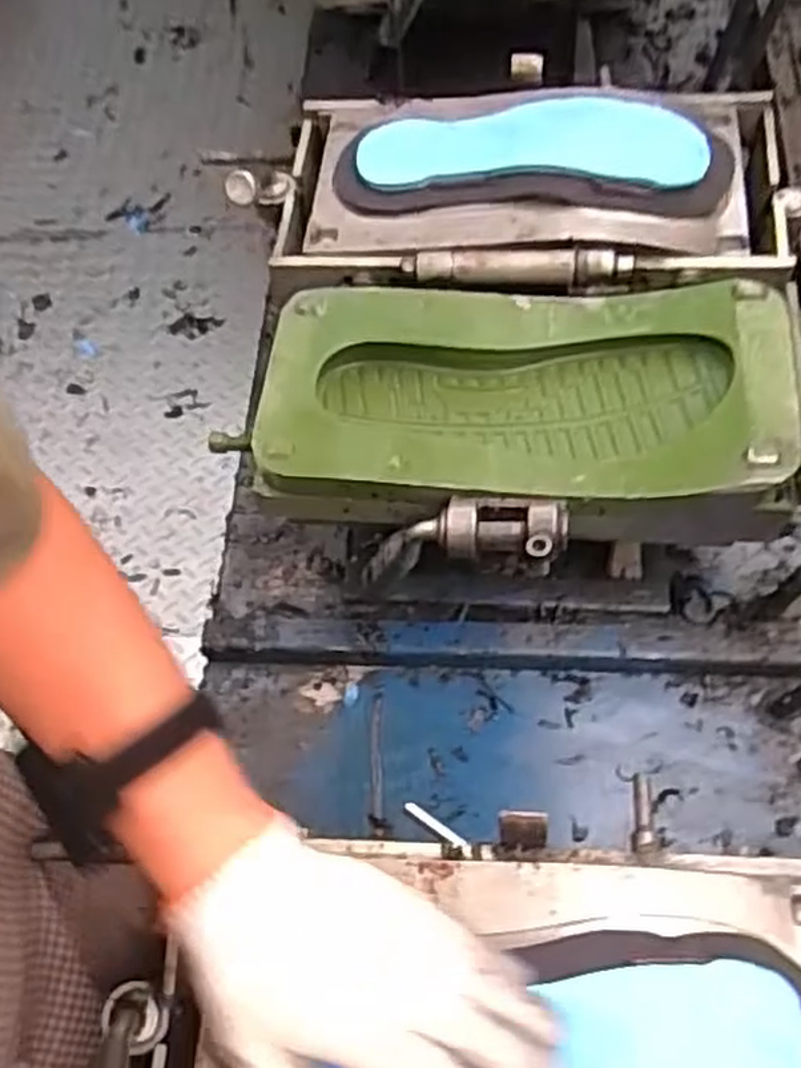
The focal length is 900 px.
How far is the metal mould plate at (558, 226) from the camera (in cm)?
67.8
